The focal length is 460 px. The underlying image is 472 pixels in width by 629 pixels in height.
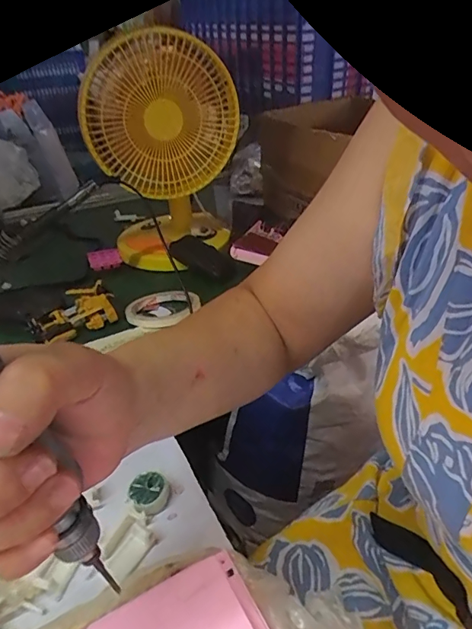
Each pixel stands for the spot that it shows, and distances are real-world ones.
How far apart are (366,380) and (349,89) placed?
3.850 ft

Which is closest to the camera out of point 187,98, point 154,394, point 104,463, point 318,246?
point 104,463

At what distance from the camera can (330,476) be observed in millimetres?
740

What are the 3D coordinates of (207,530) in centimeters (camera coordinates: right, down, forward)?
(-2.3, 17.4, 37.0)

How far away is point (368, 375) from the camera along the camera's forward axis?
67.3cm

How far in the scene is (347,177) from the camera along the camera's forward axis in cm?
33.5

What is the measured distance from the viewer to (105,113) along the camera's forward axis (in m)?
0.59

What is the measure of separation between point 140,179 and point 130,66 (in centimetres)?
14.4

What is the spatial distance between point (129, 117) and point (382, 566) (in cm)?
60.0

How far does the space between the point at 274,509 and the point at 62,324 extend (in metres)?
0.48

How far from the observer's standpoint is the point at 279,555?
418 mm

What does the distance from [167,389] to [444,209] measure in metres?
0.18

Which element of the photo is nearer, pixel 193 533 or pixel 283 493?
pixel 193 533

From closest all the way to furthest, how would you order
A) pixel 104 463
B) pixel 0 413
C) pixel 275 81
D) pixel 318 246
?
pixel 0 413 → pixel 104 463 → pixel 318 246 → pixel 275 81

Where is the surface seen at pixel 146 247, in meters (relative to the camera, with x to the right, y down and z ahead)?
(-0.146, -0.110, 0.747)

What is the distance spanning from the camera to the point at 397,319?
28.5cm

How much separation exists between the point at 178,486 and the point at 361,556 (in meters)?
0.17

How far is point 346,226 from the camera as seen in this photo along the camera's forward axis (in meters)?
0.33

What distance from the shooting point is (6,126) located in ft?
5.63

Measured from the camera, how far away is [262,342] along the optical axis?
1.196 feet

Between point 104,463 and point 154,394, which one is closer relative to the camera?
point 104,463

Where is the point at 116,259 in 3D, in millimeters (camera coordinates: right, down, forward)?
(-203, -94, 781)
